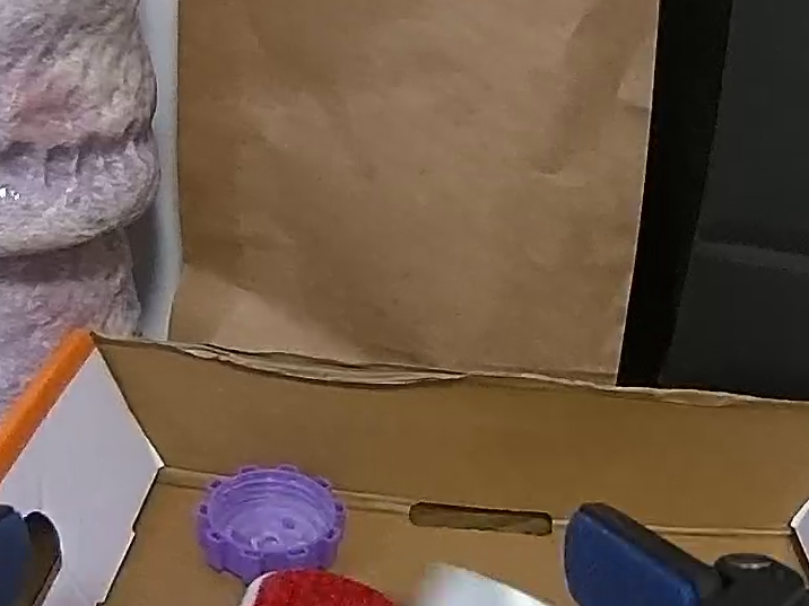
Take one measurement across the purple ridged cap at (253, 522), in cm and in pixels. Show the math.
Actual span ≈ 5.5 cm
Endpoints: (195, 534), (343, 506)
Apparent span = √((343 − 195)² + (534 − 506)²) = 151 px
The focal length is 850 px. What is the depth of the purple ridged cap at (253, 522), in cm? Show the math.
Distance from the camera = focal length × actual span ÷ apparent span = 850 × 5.5 ÷ 151 = 31.0 cm
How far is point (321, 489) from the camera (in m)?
0.31
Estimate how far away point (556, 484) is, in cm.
31.8
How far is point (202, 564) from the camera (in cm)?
30.1
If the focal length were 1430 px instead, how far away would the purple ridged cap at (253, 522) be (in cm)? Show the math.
Distance from the camera = focal length × actual span ÷ apparent span = 1430 × 5.5 ÷ 151 = 52.1 cm
